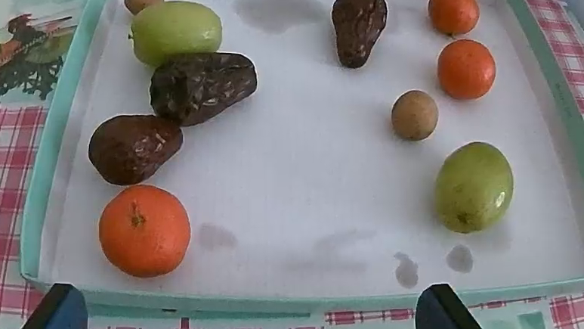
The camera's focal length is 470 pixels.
Is the dark wrinkled avocado seen at (193, 90) down or up from the tray seen at (310, 209) as it appears in the image?

up

The dark brown fruit seen at (361, 11) stays where it is. Does the dark wrinkled avocado seen at (193, 90) need to be moved left or right to reach it?

right

Is the dark wrinkled avocado seen at (193, 90) over 3 inches across?

nope

When the tray seen at (310, 209) is moved to the dark brown fruit seen at (361, 11), is the motion up or down in the image?

up

When the dark wrinkled avocado seen at (193, 90) is moved to the tray seen at (310, 209), does it go right or left in the photo?

right

